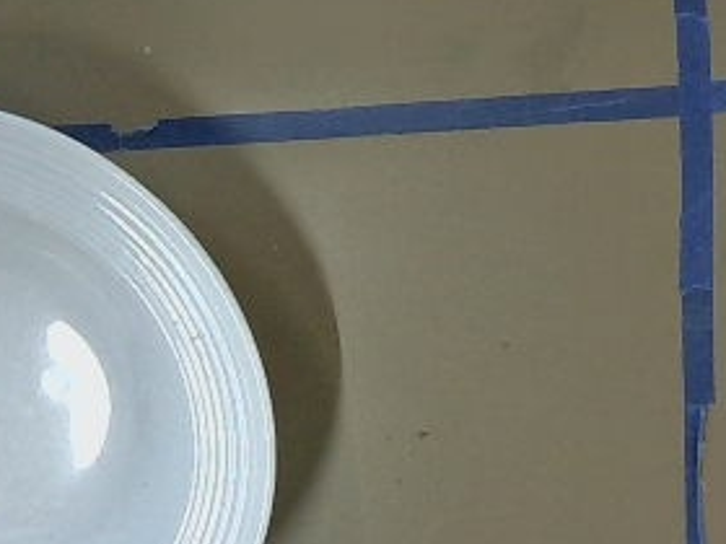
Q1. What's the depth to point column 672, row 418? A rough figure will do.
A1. 40 centimeters

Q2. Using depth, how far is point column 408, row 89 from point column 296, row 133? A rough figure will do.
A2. 4 centimeters

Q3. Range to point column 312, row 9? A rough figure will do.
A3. 38 centimeters

